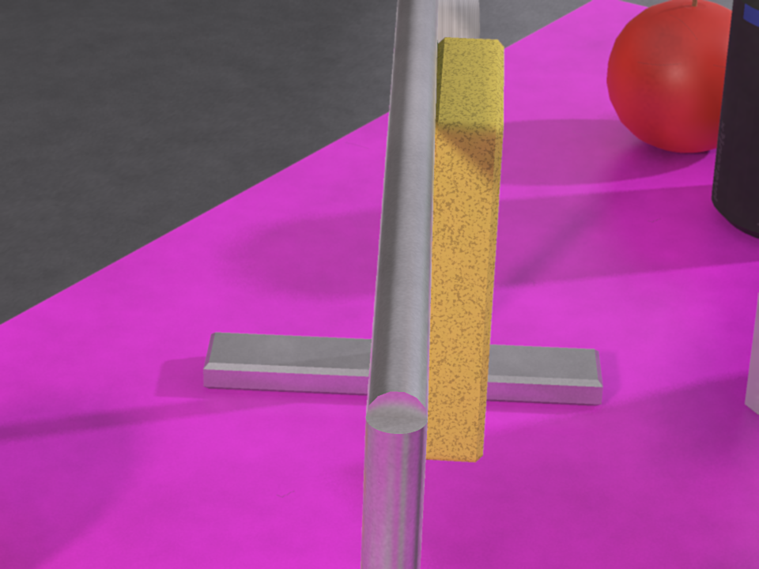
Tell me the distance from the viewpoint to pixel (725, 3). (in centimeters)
385.5
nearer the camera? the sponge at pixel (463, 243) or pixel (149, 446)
sponge at pixel (463, 243)
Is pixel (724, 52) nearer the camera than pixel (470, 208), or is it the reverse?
pixel (470, 208)
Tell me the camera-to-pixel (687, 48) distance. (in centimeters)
106.4
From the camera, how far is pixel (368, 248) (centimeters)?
99.7
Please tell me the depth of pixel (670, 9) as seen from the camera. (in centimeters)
108.4
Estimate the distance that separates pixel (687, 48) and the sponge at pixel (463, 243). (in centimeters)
50.1
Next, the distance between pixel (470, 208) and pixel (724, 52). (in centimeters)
50.9
